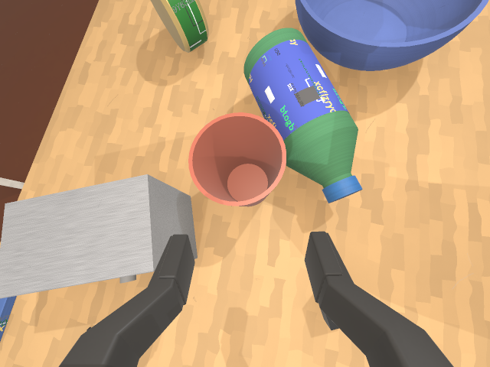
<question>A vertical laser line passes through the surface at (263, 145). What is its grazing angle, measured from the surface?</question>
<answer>Roughly 8 degrees.</answer>
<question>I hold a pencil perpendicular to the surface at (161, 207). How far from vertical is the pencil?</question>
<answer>Roughly 90 degrees.</answer>
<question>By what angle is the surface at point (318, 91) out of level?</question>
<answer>Roughly 14 degrees.</answer>
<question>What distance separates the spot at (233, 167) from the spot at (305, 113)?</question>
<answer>Roughly 9.3 cm.</answer>
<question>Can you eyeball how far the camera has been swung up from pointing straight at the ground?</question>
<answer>Roughly 15 degrees.</answer>
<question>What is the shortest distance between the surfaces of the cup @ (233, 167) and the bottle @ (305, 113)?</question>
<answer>Roughly 1.1 cm.</answer>
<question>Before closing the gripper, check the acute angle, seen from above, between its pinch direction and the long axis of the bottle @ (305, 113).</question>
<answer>Roughly 70 degrees.</answer>
